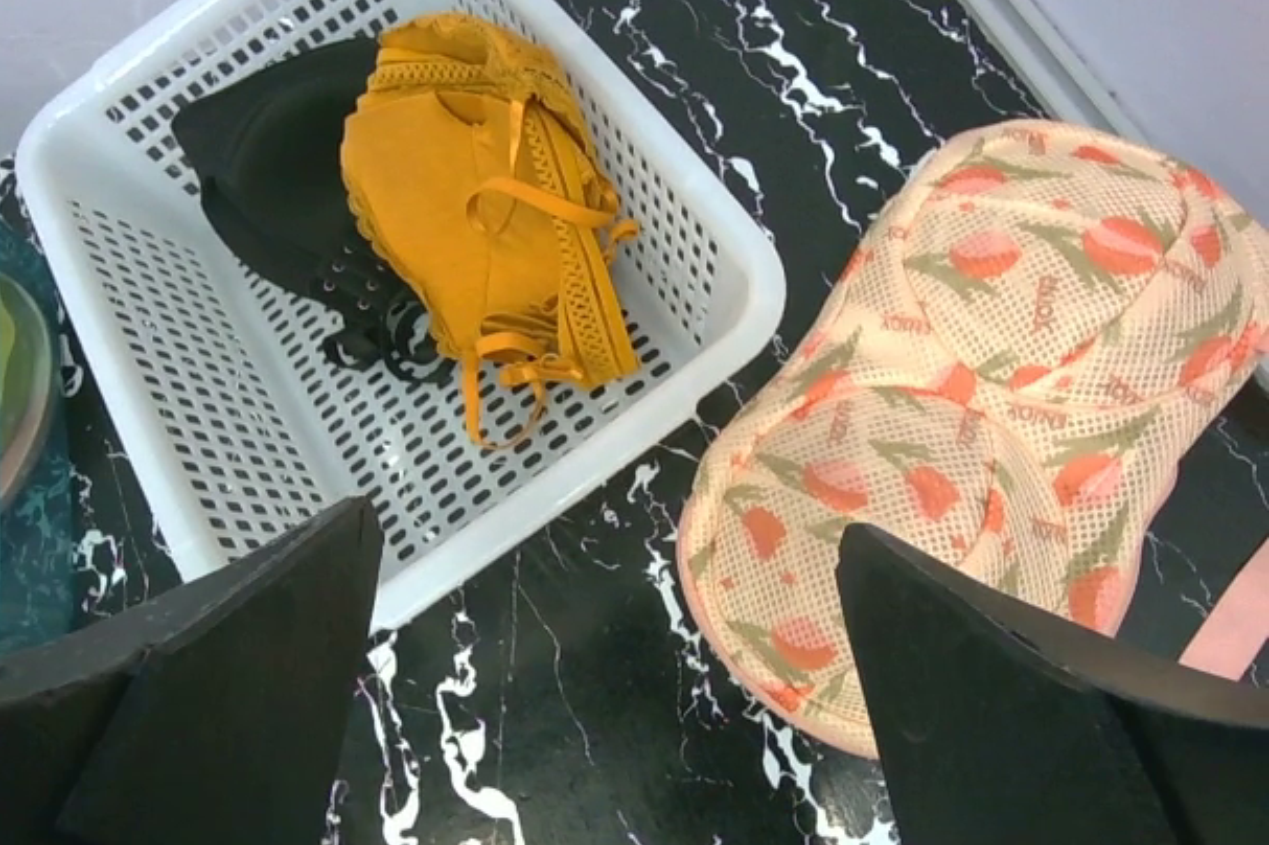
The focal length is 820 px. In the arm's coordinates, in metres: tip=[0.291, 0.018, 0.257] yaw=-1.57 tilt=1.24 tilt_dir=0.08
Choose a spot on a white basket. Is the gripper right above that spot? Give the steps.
White basket: pixel (245, 429)
Where the gripper would land: (733, 658)
Gap right in the picture ≈ -0.235 m
Gap up in the picture ≈ 0.117 m
Picture right, in the arm's axes = (cos(yaw), sin(yaw)) = (cos(-1.57), sin(-1.57)) = (0.001, -1.000)
Picture up, in the arm's axes = (-sin(yaw), cos(yaw)) = (1.000, 0.001)
Move = gap right · picture right + gap up · picture up = -0.235 · (0.001, -1.000) + 0.117 · (1.000, 0.001) = (0.117, 0.235) m
Target = tip + move = (0.291, 0.018) + (0.117, 0.235) = (0.408, 0.253) m
Length of the move = √(0.117² + 0.235²) = 0.263 m
Lined up (within 0.02 m)? 0.263 ≥ 0.02, so no
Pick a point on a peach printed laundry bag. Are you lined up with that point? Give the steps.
Peach printed laundry bag: pixel (1044, 318)
Where the gripper would land: (733, 658)
Gap right in the picture ≈ 0.140 m
Gap up in the picture ≈ 0.128 m
Picture right, in the arm's axes = (cos(yaw), sin(yaw)) = (cos(-1.57), sin(-1.57)) = (0.001, -1.000)
Picture up, in the arm's axes = (-sin(yaw), cos(yaw)) = (1.000, 0.001)
Move = gap right · picture right + gap up · picture up = 0.140 · (0.001, -1.000) + 0.128 · (1.000, 0.001) = (0.128, -0.140) m
Target = tip + move = (0.291, 0.018) + (0.128, -0.140) = (0.419, -0.122) m
Length of the move = √(0.128² + (-0.140)²) = 0.190 m
Lined up (within 0.02 m)? 0.190 ≥ 0.02, so no
